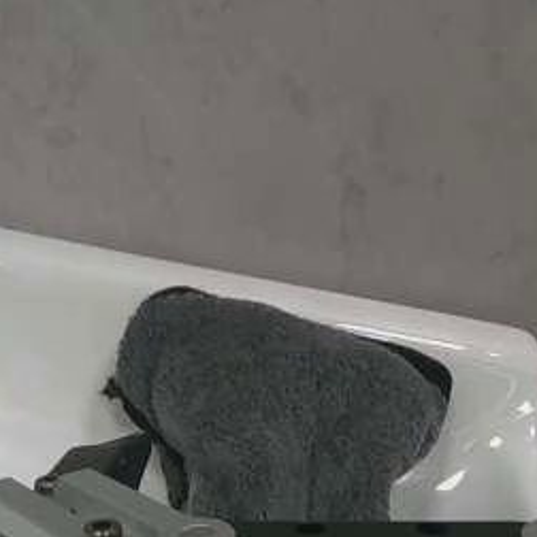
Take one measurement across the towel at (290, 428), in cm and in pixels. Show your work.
Real size ≈ 9.6 cm
Opposite edges: (113, 371), (413, 468)
Apparent size = sqrt((413 - 113)^2 + (468 - 371)^2) = 315 px
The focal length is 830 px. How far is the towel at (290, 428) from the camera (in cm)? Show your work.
Distance = focal length * real size / apparent size = 830 * 9.6 / 315 = 25.3 cm
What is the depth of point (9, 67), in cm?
27.4
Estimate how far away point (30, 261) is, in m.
0.284
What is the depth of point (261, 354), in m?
0.247
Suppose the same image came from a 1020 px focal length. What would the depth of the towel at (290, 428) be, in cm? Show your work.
Distance = focal length * real size / apparent size = 1020 * 9.6 / 315 = 31.1 cm
